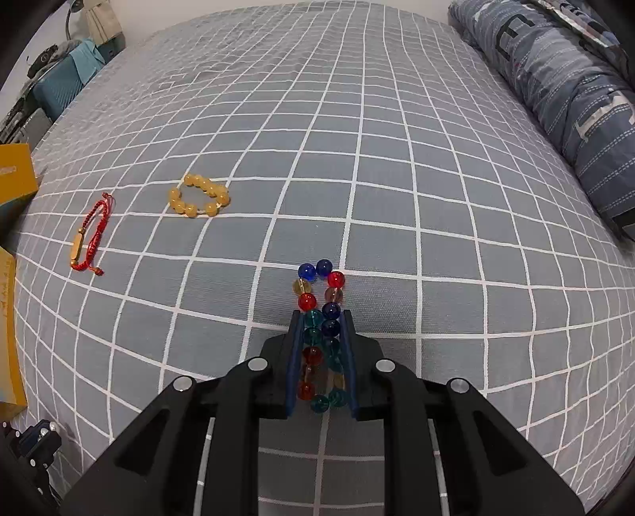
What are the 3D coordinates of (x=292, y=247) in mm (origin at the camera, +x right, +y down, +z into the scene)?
(-20, -8, 154)

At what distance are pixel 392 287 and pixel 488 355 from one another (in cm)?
8.1

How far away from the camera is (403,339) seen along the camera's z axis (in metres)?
0.13

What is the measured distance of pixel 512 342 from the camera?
12.5 centimetres

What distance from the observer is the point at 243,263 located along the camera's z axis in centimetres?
14.8

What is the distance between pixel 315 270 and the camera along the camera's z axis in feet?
0.45

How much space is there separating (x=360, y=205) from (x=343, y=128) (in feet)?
0.34

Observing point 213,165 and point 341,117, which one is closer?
point 213,165

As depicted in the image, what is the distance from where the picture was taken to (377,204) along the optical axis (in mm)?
173

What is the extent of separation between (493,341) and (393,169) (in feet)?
0.51

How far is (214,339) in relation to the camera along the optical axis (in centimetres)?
12.6

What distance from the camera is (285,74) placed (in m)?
0.30

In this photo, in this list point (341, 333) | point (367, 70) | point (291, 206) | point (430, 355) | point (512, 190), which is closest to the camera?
point (341, 333)

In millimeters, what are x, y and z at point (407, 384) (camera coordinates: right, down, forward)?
(25, 38, 65)

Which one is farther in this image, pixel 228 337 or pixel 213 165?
pixel 213 165

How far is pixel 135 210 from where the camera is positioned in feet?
0.55

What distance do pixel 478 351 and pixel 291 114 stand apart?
27.9cm
